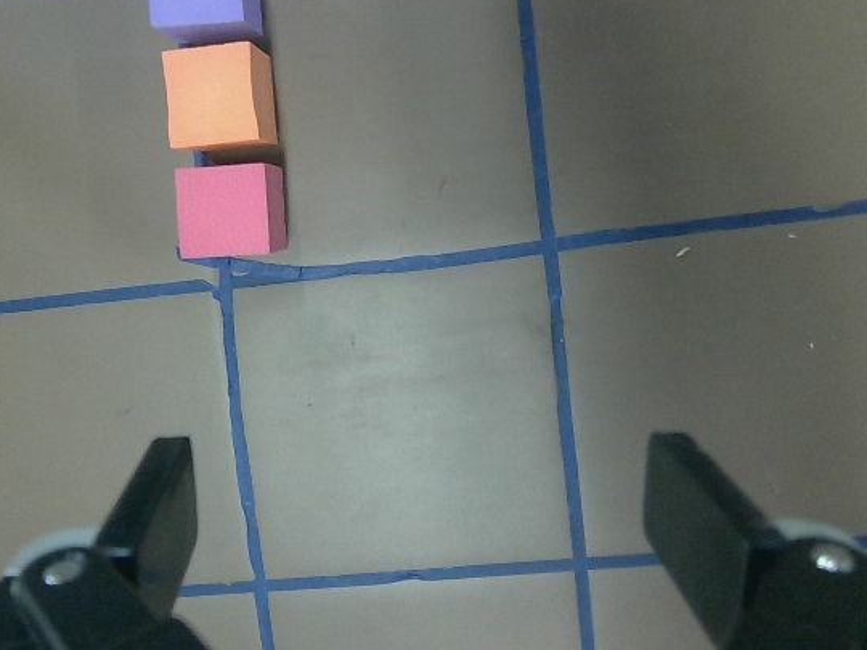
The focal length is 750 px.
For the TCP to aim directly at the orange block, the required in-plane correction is 11.2 centimeters to the left and 8.1 centimeters up.
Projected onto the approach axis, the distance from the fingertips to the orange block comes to 33.7 centimeters.
